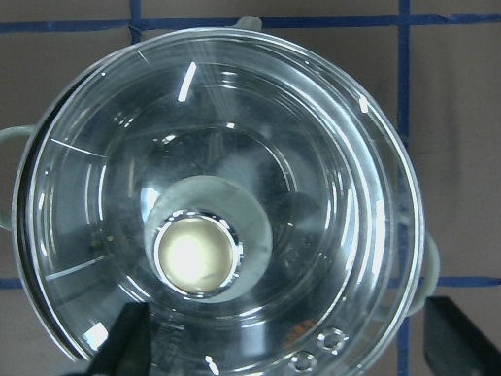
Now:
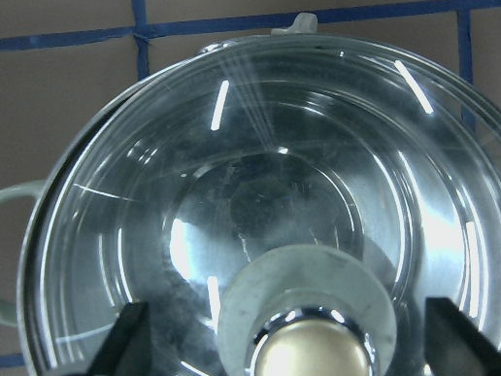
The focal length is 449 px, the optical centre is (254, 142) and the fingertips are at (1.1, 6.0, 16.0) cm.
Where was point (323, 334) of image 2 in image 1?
[211, 230]
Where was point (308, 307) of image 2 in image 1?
[204, 212]
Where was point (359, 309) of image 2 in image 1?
[244, 224]
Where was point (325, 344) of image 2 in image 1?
[212, 237]
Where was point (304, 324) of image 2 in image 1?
[199, 221]
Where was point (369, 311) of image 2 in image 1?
[251, 227]
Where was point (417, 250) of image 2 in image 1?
[338, 218]
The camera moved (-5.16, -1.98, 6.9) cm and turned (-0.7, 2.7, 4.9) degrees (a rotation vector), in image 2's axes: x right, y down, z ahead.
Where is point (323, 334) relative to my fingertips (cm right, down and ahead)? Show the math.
In image 1: (211, 230)
Lens distortion: small
Corrected for the turn = (211, 230) rotated by (0.7, -2.7, -4.9) degrees = (197, 229)
Shift in x = 197 - 323 = -126 px
Pixels from centre = 197 - 254 = -57 px
Depth = (focal length · move right - pixels from centre · move ahead) / shift = (449 · (-5.16) - (-57) · 6.9) / (-126) = (-2316.84 - (-393.3)) / (-126) = -1923.54 / (-126) = 15.3 cm
Right of the camera = (x - centre x) · depth / focal length = (323 - 254) · 15.3 / 449 = 2.4 cm
Down from the camera = (y - centre y) · depth / focal length = (334 - 142) · 15.3 / 449 = 6.5 cm
Offset = (right, down, depth) - fingertips = (2.4, 6.5, 15.3) - (1.1, 6.0, 16.0) = (1.3, 0.5, -0.7) cm
If I closed now, would that point be between the fingertips? yes
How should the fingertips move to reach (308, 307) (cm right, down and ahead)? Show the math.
In image 1: (204, 212)
Lens distortion: small
Corrected for the turn = (204, 212) rotated by (0.7, -2.7, -4.9) degrees = (189, 212)
Shift in x = 189 - 308 = -119 px
Pixels from centre = 189 - 254 = -65 px
Depth = (focal length · move right - pixels from centre · move ahead) / shift = (449 · (-5.16) - (-65) · 6.9) / (-119) = (-2316.84 - (-448.5)) / (-119) = -1868.34 / (-119) = 15.7 cm
Right of the camera = (x - centre x) · depth / focal length = (308 - 254) · 15.7 / 449 = 1.9 cm
Down from the camera = (y - centre y) · depth / focal length = (307 - 142) · 15.7 / 449 = 5.8 cm
Offset = (right, down, depth) - fingertips = (1.9, 5.8, 15.7) - (1.1, 6.0, 16.0) = (0.8, -0.2, -0.3) cm
If I closed now, would that point be between the fingertips? yes
